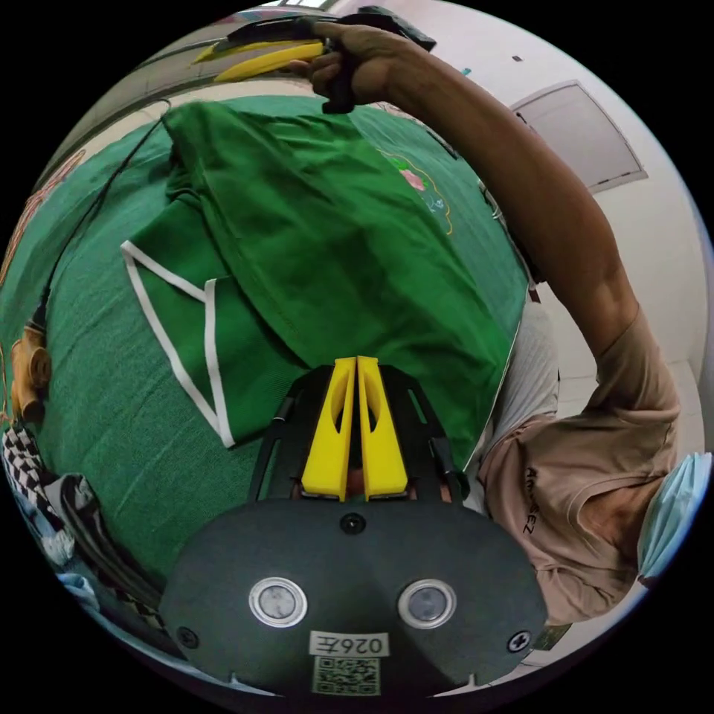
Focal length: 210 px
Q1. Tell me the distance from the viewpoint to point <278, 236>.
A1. ~172mm

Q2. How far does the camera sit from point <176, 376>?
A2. ~148mm

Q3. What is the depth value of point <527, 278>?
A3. ~740mm

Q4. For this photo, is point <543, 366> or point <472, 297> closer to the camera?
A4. Point <472, 297>

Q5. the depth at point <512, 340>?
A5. ~502mm

